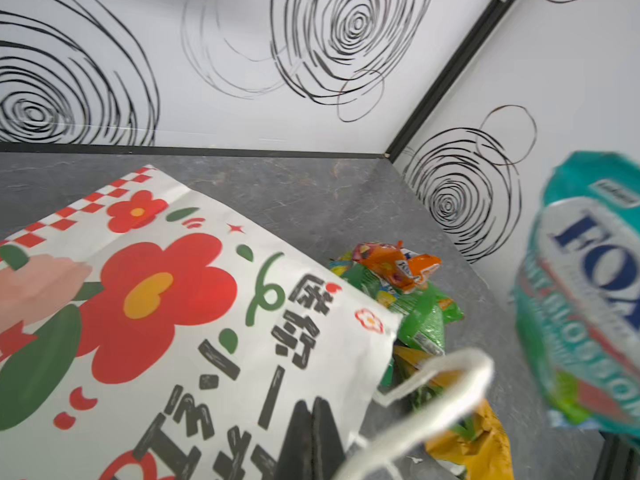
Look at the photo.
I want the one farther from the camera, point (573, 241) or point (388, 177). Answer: I'd go with point (388, 177).
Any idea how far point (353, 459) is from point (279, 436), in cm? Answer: About 10.5 cm, straight-line.
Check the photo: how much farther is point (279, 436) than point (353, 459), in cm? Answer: by 8.8 cm
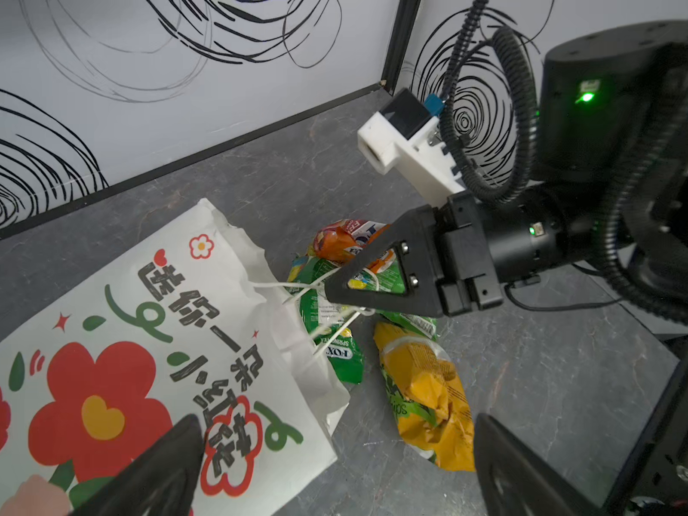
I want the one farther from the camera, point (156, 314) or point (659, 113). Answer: I'd go with point (156, 314).
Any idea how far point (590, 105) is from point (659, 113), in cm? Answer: About 2.6 cm, straight-line.
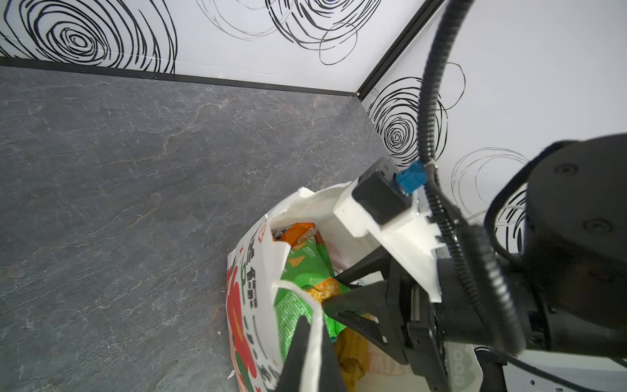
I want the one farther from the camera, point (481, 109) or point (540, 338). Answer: I'd go with point (481, 109).
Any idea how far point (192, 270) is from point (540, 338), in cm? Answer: About 38.0 cm, straight-line.
